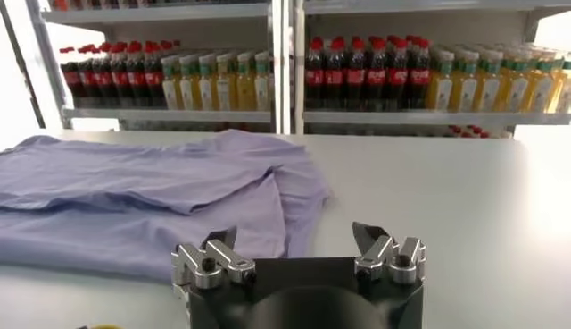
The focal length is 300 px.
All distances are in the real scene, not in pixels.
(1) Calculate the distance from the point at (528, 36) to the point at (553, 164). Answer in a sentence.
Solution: As the crow flies, the point at (528, 36) to the point at (553, 164) is 1.055 m.
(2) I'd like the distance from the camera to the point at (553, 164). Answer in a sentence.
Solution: The point at (553, 164) is at a depth of 0.429 m.
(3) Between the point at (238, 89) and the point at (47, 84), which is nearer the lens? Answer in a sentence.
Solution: The nearer to the camera, of the point at (47, 84) and the point at (238, 89), is the point at (238, 89).
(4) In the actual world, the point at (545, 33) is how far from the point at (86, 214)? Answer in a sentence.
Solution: The distance separating the point at (545, 33) and the point at (86, 214) is roughly 1.575 m.
